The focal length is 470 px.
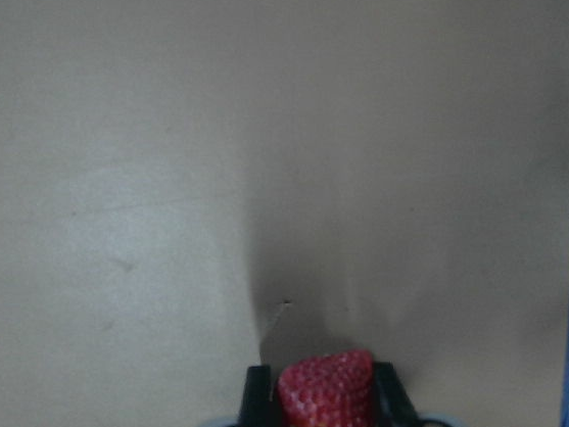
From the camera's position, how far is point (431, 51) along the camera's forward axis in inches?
5.15

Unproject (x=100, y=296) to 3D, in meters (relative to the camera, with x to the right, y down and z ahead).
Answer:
(-0.060, 0.027, 0.155)

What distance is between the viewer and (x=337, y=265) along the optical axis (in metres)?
0.149

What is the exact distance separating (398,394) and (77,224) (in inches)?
4.32

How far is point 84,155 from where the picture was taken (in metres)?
0.143

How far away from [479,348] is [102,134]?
5.39 inches

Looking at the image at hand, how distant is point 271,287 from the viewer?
15.2 centimetres

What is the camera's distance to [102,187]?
5.71 inches

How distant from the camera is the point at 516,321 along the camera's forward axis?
0.152 metres

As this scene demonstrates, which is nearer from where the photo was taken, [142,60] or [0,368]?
[142,60]

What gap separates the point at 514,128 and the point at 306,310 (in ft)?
0.271

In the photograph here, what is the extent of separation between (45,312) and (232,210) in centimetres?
7.3

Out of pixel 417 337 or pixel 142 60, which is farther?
pixel 417 337

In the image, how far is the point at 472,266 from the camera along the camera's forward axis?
147 mm

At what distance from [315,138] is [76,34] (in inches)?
2.88

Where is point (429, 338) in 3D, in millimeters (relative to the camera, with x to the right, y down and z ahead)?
(48, 41, 155)

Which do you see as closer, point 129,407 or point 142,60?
point 142,60

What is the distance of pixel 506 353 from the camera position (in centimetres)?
15.5

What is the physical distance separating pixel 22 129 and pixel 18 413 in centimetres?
10.3

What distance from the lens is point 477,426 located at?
6.44 inches

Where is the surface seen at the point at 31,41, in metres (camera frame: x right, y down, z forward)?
(-0.071, -0.049, 0.134)
